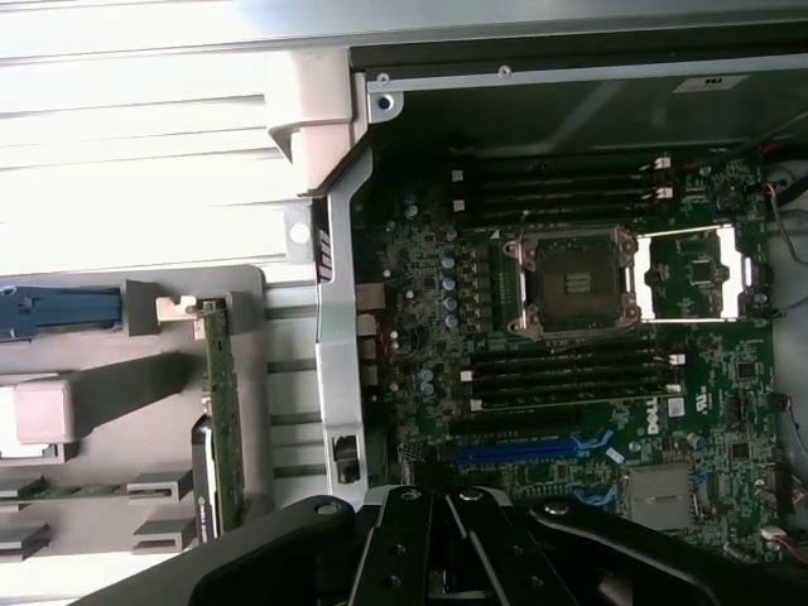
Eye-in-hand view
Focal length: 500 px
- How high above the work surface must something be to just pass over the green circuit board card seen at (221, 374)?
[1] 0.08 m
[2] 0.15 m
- 1
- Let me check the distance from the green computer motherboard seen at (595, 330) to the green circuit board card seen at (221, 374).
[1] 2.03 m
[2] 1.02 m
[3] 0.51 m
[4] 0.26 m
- 4
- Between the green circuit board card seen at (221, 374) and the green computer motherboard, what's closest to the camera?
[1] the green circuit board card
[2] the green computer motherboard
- 1
